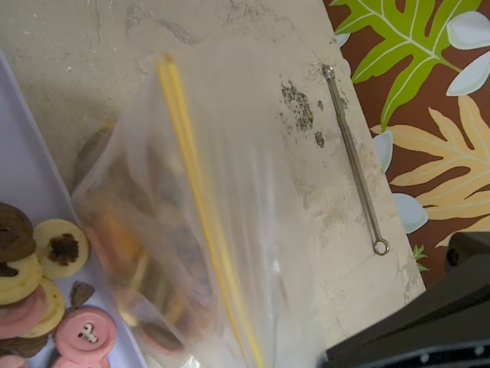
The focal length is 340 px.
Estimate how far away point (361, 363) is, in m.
0.103
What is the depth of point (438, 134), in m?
0.506
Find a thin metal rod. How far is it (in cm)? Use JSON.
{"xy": [380, 245], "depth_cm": 44.7}
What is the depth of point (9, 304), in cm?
14.8
